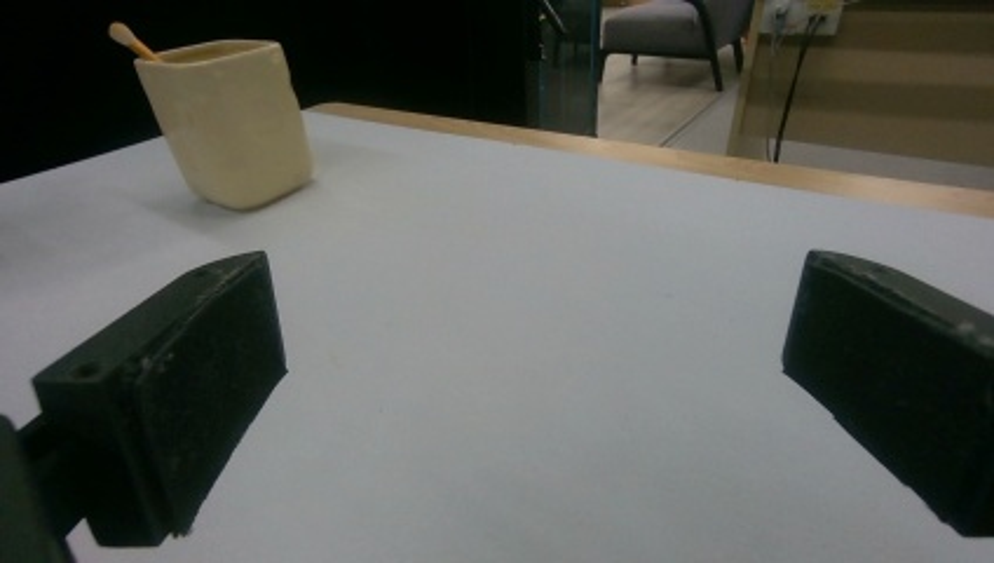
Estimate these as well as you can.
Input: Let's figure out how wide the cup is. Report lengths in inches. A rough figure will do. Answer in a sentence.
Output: To fit around the cup, the fingers should spread 4 inches.
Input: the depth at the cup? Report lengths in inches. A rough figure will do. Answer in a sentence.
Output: Looking through the camera, the cup is about 14 inches away.
